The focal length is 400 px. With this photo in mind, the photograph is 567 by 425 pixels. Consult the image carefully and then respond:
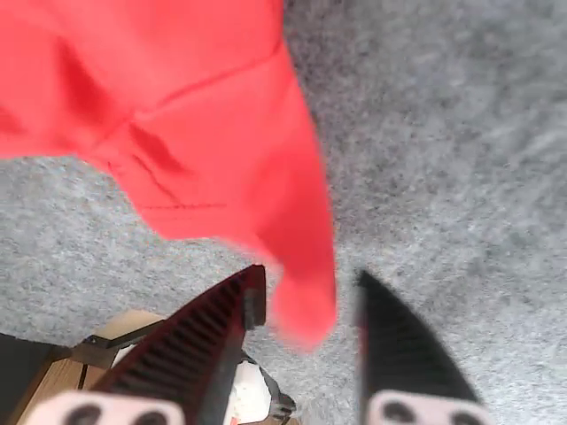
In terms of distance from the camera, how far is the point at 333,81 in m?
0.124

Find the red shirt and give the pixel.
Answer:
(204, 115)

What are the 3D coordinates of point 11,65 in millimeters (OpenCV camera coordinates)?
(-96, -50, 135)

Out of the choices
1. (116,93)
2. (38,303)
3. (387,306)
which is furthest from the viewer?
(38,303)

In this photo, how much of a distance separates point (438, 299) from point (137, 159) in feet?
0.471

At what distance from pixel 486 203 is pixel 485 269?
0.037 meters

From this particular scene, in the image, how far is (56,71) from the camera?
0.444 feet

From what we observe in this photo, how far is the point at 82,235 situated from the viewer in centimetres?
19.5

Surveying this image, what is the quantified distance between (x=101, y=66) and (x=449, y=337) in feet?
0.634

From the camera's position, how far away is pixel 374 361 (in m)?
0.088

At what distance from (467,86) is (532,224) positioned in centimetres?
6.3

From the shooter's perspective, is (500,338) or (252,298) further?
(500,338)

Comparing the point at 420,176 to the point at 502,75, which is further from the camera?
the point at 420,176

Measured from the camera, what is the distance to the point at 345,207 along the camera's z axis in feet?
0.518

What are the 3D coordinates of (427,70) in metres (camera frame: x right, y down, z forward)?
(0.040, -0.042, 0.118)

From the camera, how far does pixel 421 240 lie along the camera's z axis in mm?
163

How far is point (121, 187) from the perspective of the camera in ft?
0.528

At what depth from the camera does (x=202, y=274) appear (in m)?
0.203
